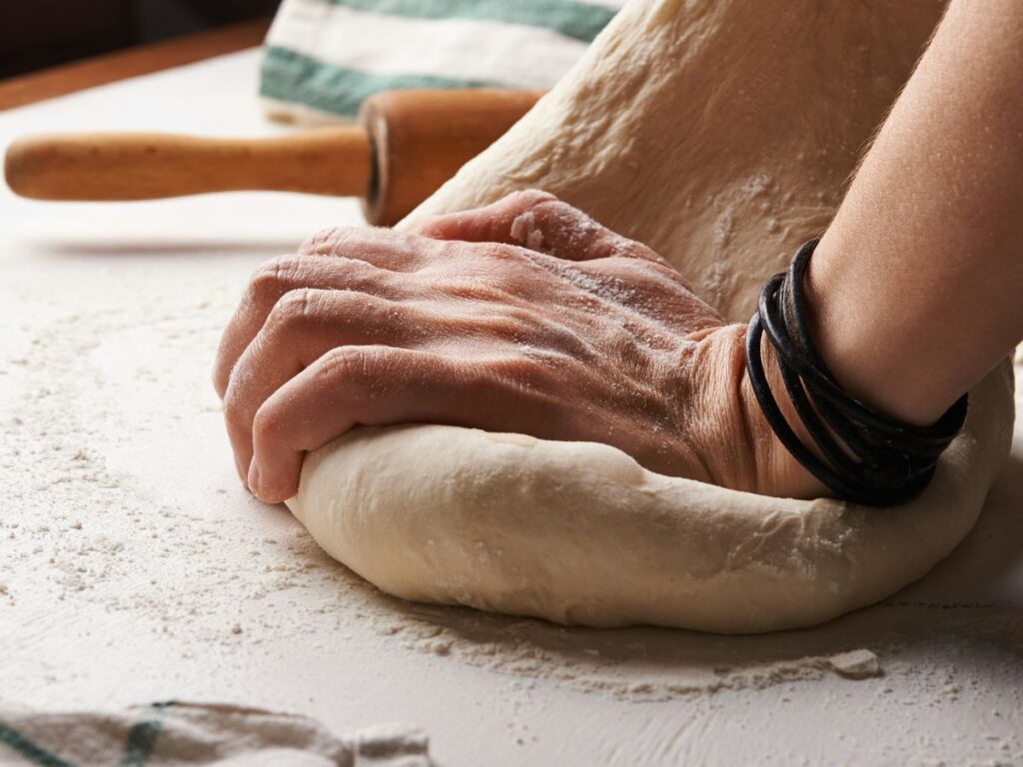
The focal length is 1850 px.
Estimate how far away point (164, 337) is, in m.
0.669
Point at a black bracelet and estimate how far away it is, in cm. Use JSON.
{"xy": [834, 411], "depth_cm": 47.6}
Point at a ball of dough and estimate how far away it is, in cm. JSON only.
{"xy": [626, 525], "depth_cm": 46.3}
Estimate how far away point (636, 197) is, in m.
0.619
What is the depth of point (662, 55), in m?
0.624
